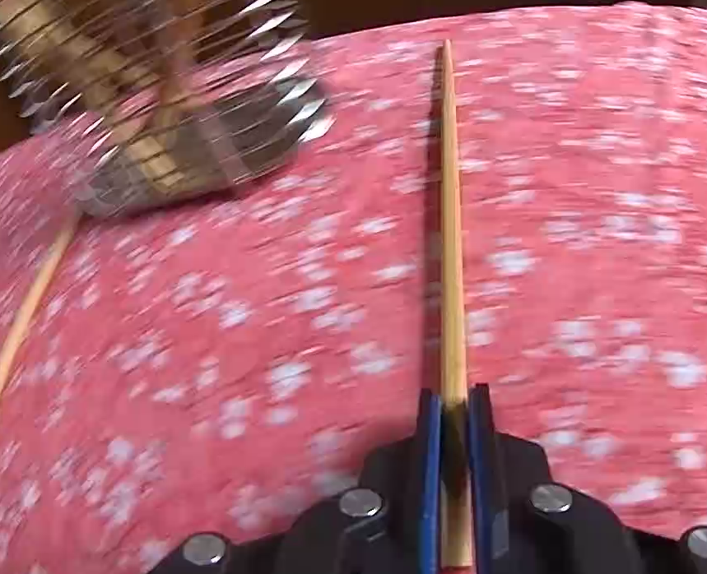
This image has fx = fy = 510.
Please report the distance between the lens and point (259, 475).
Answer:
Approximately 13.9 cm.
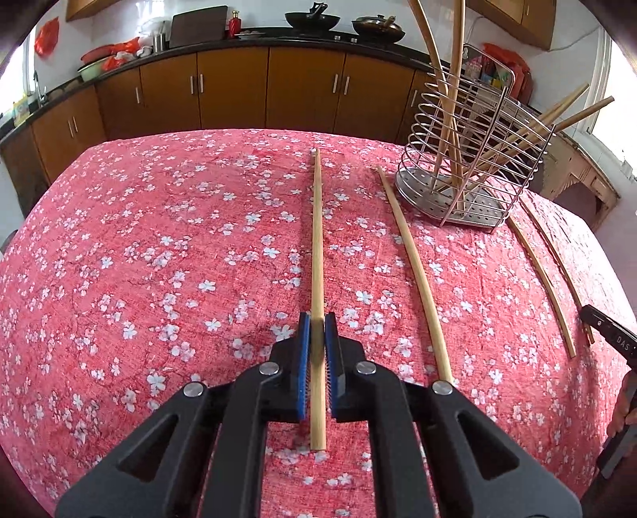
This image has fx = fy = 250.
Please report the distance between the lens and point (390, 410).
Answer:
Approximately 5.6 cm.
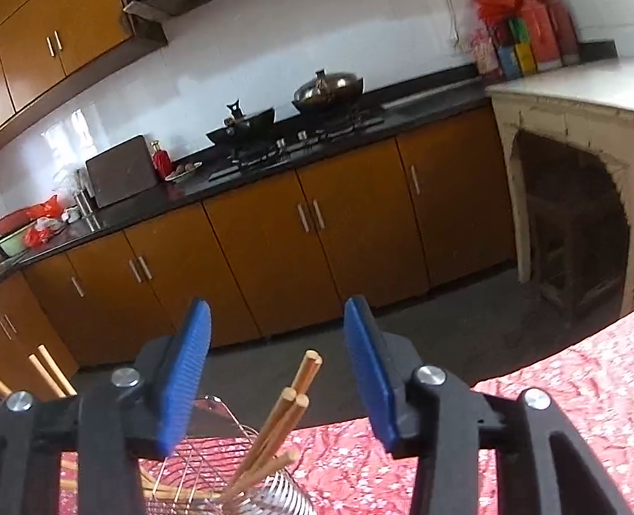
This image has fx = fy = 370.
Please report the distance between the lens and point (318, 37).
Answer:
Approximately 156.8 cm.
